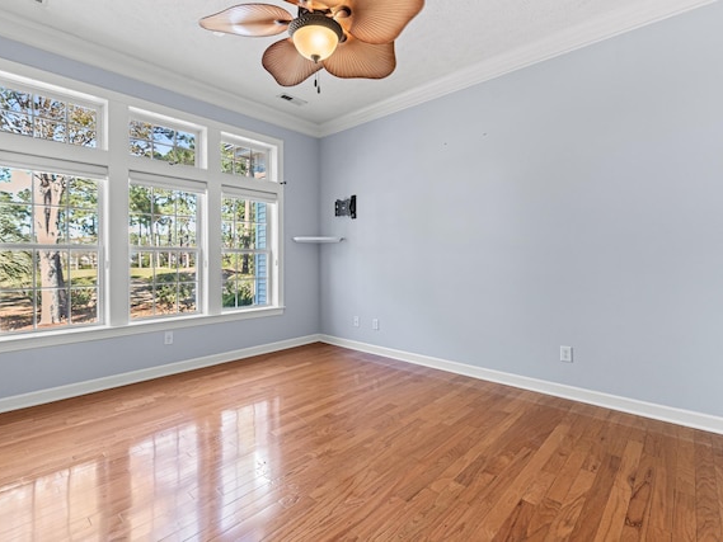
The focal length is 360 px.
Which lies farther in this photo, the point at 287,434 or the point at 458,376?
the point at 458,376

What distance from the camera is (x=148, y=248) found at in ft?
11.9

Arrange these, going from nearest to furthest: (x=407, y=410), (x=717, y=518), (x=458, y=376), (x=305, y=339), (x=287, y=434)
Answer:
(x=717, y=518) → (x=287, y=434) → (x=407, y=410) → (x=458, y=376) → (x=305, y=339)

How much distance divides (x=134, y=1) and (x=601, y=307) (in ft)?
14.1

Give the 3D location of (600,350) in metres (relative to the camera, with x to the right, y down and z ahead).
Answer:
(1.94, 0.65, 3.04)

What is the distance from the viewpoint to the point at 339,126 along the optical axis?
4.94 m

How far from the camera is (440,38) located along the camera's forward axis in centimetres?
312

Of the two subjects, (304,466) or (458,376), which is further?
(458,376)

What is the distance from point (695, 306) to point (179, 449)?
364 cm

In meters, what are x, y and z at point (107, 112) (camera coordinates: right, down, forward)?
(-2.37, -1.48, 3.28)

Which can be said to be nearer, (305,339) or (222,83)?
(222,83)

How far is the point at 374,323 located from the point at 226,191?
2.42 meters

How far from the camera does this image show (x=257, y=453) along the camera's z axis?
7.27ft

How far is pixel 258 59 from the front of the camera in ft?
11.2

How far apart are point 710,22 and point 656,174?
41.1 inches

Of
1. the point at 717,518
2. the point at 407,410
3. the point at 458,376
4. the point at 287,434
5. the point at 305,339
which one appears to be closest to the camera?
the point at 717,518

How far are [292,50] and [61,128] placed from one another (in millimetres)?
2478

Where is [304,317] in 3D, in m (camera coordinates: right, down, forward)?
(-0.82, 0.67, 5.13)

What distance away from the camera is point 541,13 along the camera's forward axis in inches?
112

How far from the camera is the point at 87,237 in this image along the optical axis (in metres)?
3.25

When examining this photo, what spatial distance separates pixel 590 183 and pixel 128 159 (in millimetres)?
4160

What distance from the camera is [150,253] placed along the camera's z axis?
3655 mm

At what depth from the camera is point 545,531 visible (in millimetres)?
1635
